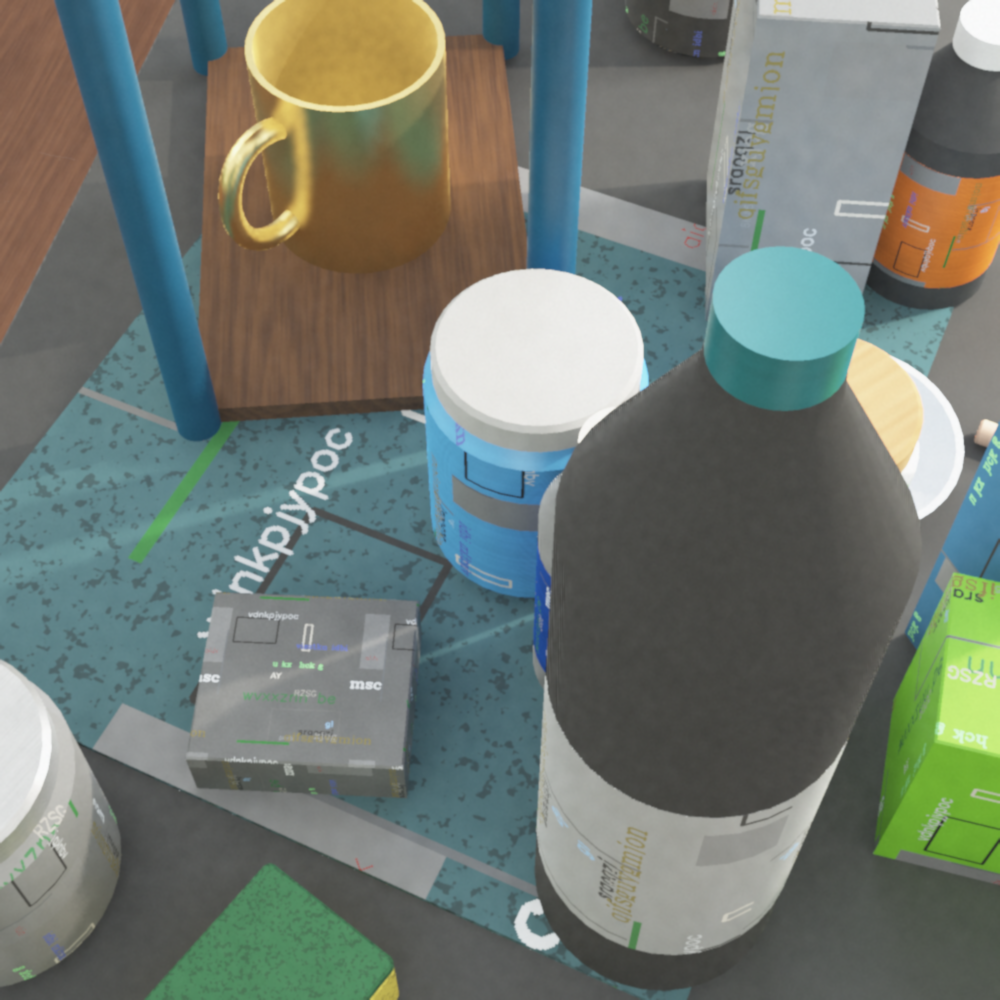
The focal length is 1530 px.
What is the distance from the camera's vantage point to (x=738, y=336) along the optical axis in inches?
11.77

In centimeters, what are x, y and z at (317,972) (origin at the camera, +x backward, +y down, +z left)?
(-50.5, 15.6, 6.0)

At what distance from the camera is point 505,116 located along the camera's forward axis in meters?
0.773

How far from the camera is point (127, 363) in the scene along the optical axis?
2.279 feet

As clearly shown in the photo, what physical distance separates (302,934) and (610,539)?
233 mm

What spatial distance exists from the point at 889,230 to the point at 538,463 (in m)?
0.241

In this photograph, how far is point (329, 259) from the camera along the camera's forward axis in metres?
0.707

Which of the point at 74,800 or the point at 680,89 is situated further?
the point at 680,89

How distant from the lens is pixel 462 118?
2.532 ft

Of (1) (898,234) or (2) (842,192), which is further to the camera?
(1) (898,234)

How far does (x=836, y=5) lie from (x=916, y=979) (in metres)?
0.355

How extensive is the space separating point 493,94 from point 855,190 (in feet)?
0.738

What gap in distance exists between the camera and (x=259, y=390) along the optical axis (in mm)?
674

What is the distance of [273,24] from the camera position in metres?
0.674

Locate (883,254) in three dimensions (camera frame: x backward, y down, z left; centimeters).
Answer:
(-70.0, -11.2, -17.5)

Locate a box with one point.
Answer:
[307,695]

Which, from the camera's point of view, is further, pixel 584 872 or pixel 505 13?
pixel 505 13

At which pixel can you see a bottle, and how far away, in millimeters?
(714, 627), 339 millimeters

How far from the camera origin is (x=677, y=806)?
405 millimetres
